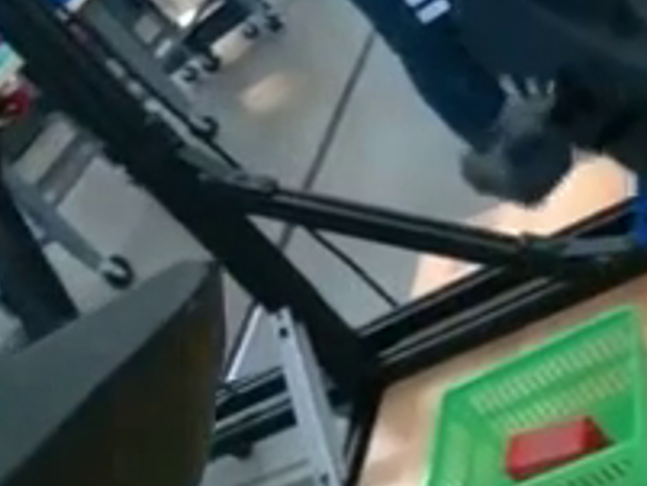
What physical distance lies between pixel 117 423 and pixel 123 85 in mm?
731

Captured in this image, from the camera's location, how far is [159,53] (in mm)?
5308

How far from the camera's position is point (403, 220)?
788 millimetres

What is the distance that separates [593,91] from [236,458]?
58.8 cm

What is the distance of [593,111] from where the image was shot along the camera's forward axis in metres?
0.501

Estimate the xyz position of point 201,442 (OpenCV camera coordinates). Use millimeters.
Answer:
(-11, 18, 102)

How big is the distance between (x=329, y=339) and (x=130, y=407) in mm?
794

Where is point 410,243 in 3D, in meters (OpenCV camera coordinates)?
(0.067, -0.002, 0.787)

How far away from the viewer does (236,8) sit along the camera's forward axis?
5.467m

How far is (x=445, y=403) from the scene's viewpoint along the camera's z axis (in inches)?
27.70

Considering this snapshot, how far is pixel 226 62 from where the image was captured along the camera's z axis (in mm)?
5584

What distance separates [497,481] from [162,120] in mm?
359

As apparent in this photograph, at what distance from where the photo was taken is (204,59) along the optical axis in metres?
5.429

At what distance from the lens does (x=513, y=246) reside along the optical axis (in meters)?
0.772

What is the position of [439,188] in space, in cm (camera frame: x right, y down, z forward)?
(33.7, -16.2, 299.1)

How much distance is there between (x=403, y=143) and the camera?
3414 millimetres
